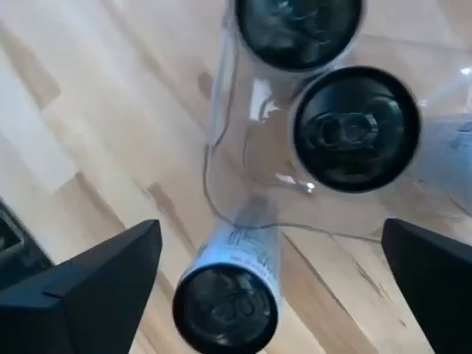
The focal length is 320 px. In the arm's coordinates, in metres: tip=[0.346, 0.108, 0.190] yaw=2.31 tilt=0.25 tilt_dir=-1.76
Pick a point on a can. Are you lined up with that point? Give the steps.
Can: at (227, 300)
Where the gripper would land: (290, 164)
Gap right in the picture ~ -0.027 m
Gap up in the picture ~ -0.052 m
Picture right, in the arm's axes = (cos(yaw), sin(yaw)) = (cos(2.31), sin(2.31)) = (-0.674, 0.739)
Picture up, in the arm's axes = (-sin(yaw), cos(yaw)) = (-0.739, -0.674)
Move = gap right * picture right + gap up * picture up = -0.027 * (-0.674, 0.739) + (-0.052) * (-0.739, -0.674) = (0.057, 0.015) m
Goal = tip + move = (0.346, 0.108) + (0.057, 0.015) = (0.403, 0.123) m
Distance to move = sqrt(0.057**2 + 0.015**2) = 0.059 m
Lined up (within 0.02 m)? 0.059 >= 0.02, so no
